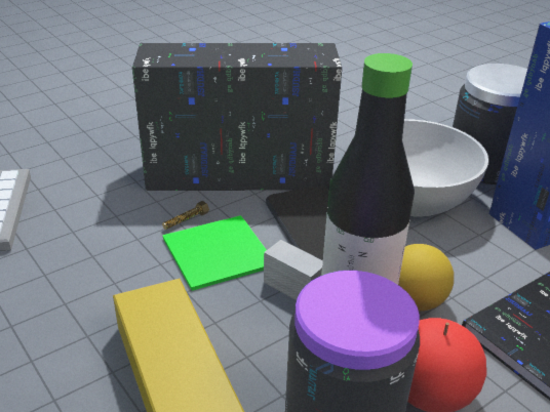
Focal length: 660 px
How far would I have to move to get from the bottle at (372,178) to the ball at (426,276) in a straight line (centimeters)? Approx. 13.0 cm
Please identify which of the ball at (426,276) and the bolt at (182,217) is nearest the camera. The ball
Tell me if the tile at (215,252) is farther away than the bottle at (372,178). Yes
